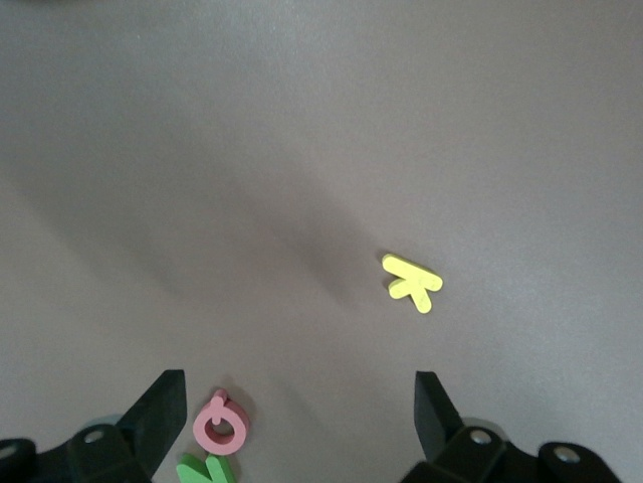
Distance of the green letter from the gripper fingertips?
(A) 7 centimeters
(B) 13 centimeters
(C) 22 centimeters
Answer:
B
